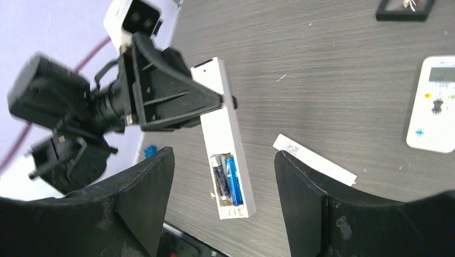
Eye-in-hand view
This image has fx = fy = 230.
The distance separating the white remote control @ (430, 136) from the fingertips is 308 mm.
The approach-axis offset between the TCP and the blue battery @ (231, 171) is 21 mm.
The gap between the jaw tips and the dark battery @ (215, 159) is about 68 mm.
